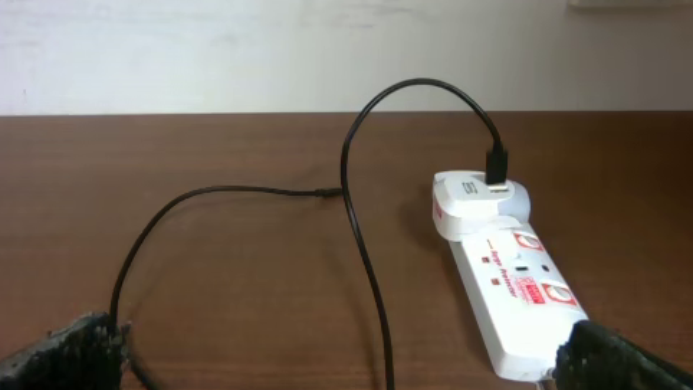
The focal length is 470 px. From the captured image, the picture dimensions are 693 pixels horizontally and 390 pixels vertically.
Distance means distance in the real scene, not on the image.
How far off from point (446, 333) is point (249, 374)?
5.04 inches

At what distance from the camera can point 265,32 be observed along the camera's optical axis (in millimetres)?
557

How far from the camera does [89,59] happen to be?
0.561 m

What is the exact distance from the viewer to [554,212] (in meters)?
0.432

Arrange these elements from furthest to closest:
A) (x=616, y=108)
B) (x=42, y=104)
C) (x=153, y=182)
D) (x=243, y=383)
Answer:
1. (x=616, y=108)
2. (x=42, y=104)
3. (x=153, y=182)
4. (x=243, y=383)

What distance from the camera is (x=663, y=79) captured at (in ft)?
2.054

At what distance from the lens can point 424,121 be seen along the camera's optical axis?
0.601m

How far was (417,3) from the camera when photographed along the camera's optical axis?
1.805ft

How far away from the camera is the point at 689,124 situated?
60.9 cm

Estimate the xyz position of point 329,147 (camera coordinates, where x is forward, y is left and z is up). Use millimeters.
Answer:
(533, 19, 55)

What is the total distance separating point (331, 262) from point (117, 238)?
18.2 cm

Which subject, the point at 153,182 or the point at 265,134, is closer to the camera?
the point at 153,182

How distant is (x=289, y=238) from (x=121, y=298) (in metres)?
0.133

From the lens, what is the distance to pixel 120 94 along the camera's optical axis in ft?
1.928

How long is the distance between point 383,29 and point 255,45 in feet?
0.521

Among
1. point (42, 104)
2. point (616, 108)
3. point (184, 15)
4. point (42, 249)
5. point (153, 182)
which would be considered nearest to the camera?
point (42, 249)

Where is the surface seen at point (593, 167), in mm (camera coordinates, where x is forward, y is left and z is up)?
(506, -268, 30)

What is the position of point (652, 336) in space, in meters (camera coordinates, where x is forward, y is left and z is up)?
(0.312, -0.202, -0.093)

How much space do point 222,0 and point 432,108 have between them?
0.984 feet

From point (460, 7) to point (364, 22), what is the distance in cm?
11.9

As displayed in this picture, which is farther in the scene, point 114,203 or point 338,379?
point 114,203

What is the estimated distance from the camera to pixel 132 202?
434 millimetres
